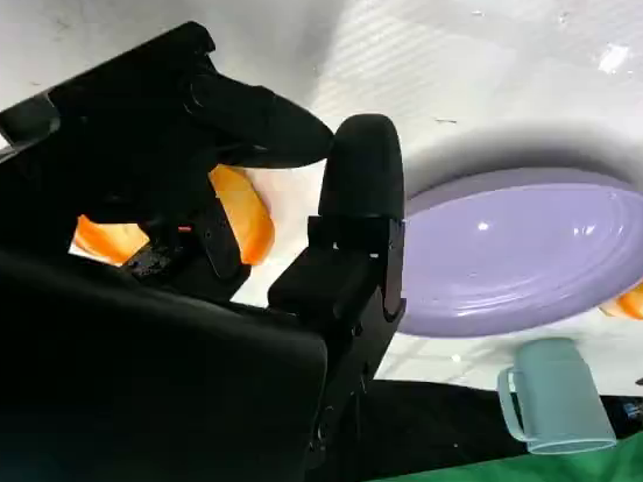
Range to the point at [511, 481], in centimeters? About 85.0 cm
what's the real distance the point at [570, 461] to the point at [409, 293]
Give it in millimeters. About 823 mm
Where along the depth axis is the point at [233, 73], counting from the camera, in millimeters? About 189 mm
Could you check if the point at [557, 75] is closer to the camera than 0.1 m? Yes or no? No
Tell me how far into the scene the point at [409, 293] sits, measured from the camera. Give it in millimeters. About 333 mm
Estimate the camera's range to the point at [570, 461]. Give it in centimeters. About 90.0 cm
